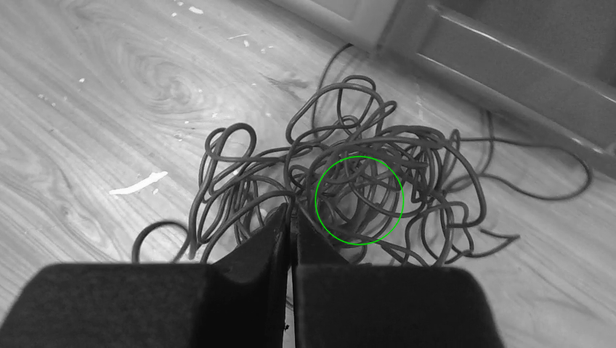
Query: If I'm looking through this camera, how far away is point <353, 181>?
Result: Roughly 0.145 metres.
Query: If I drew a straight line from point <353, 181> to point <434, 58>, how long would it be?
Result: Around 0.064 metres, point to point.
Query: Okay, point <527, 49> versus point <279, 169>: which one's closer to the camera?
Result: Point <527, 49>, I think.
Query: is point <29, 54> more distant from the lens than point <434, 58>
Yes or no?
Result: Yes
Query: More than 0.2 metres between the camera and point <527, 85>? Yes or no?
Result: No
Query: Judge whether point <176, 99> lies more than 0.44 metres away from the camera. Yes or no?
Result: No
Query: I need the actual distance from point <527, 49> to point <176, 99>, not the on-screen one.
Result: roughly 0.170 metres
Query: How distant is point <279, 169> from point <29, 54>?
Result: Approximately 0.169 metres.
